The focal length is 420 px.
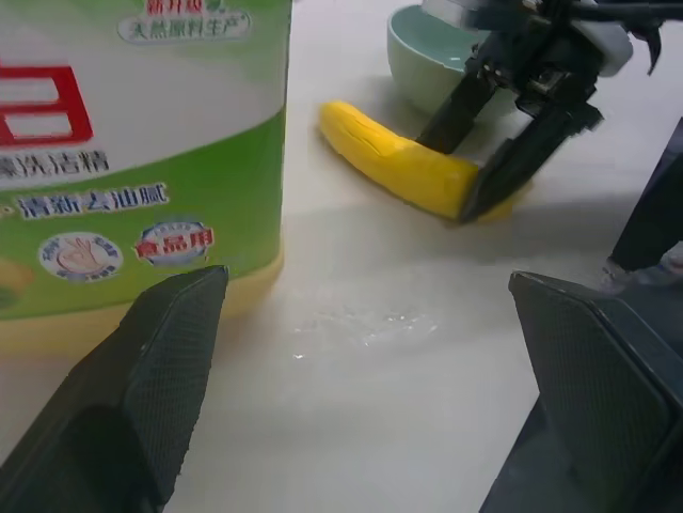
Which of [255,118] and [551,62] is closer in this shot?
[255,118]

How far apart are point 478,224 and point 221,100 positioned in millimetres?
195

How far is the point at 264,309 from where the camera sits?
0.213 m

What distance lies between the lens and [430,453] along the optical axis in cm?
17.5

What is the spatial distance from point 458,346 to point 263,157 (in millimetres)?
139

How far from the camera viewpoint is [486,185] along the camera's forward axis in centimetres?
23.7

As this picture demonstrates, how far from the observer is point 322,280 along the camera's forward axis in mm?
228

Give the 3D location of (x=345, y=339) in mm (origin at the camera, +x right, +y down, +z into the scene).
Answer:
(3, 40, 206)

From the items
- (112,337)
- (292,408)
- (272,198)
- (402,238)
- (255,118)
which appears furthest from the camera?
(402,238)

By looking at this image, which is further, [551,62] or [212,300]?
[551,62]

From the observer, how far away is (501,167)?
23.1 cm

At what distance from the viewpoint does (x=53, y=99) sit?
0.296 feet

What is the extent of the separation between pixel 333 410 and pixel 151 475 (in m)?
0.126

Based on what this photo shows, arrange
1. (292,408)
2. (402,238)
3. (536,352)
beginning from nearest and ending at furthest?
(536,352), (292,408), (402,238)

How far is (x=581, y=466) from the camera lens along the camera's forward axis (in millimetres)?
71

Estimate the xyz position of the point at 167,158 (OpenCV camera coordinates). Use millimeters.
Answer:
(-45, -26, 108)

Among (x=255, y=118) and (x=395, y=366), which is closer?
(x=255, y=118)

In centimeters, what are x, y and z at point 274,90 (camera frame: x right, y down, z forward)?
(-1.7, -4.5, 11.2)

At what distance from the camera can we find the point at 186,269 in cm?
14.3

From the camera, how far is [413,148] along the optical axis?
0.259m

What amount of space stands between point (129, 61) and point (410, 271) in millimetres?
177

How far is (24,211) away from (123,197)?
1.00 inches
